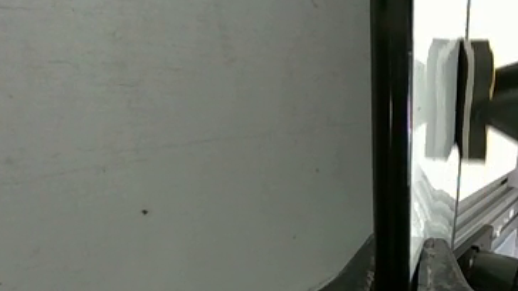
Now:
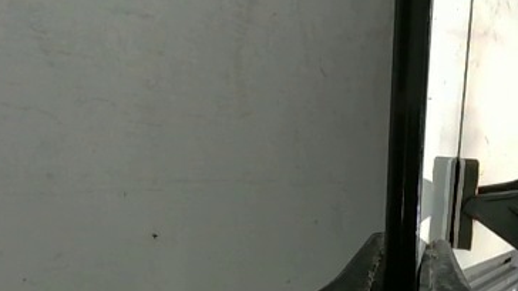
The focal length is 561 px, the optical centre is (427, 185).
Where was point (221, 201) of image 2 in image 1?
[214, 163]
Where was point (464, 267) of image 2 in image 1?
[466, 196]
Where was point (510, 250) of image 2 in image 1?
[508, 172]
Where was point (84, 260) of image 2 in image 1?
[67, 251]
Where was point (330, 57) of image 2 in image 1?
out of view
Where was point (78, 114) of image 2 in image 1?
[33, 83]
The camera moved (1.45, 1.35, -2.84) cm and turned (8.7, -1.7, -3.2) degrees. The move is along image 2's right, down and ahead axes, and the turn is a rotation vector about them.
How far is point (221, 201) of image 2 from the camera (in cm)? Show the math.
Match in image 1: (214, 163)
Lens distortion: small
Corrected for the turn = (214, 163) rotated by (-8.7, 1.7, 3.2) degrees = (231, 237)
Disparity in y = 237 - 201 = 36 px
Pixels from centre = 237 - 185 = 52 px
Depth = (focal length * move down - pixels from centre * move ahead) / disparity = (561 * 1.35 - 52 * (-2.84)) / 36 = (757.35 - (-147.68)) / 36 = 905.03 / 36 = 25.1 cm
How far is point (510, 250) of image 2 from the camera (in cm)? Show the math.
Match in image 1: (508, 172)
Lens distortion: small
Corrected for the turn = (508, 172) rotated by (-8.7, 1.7, 3.2) degrees = (524, 263)
Disparity in x = 524 - 510 = 14 px
Pixels from centre = 524 - 427 = 97 px
Depth = (focal length * move right - pixels from centre * move ahead) / disparity = (561 * 1.45 - 97 * (-2.84)) / 14 = (813.45 - (-275.48)) / 14 = 1088.93 / 14 = 77.8 cm
